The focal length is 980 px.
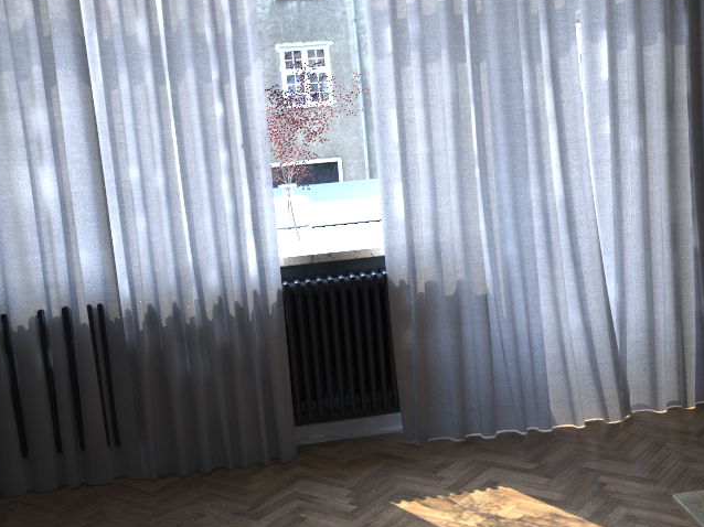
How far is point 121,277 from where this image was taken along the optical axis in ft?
12.8

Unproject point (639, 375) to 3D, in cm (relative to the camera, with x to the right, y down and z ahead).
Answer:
(127, 49, 427)

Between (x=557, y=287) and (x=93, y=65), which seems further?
(x=557, y=287)

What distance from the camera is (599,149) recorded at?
4.06 metres

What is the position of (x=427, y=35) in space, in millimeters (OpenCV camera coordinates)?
(300, -905, 3861)

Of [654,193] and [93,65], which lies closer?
[93,65]

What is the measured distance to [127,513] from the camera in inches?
147

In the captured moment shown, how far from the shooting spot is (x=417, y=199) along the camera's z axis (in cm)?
396

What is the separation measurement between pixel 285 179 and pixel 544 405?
4.80 ft

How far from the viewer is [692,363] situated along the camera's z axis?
424 centimetres

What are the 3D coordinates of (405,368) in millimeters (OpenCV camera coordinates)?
(226, 444, 4126)

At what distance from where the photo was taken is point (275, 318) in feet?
13.1

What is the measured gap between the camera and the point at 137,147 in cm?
380

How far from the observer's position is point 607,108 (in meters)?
4.04

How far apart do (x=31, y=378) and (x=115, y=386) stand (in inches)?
12.7

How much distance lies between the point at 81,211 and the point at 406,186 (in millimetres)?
1290

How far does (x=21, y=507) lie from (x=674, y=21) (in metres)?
3.27

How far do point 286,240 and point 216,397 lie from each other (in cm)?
70

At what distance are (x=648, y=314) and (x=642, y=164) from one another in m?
0.66

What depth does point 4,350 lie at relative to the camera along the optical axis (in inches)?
155
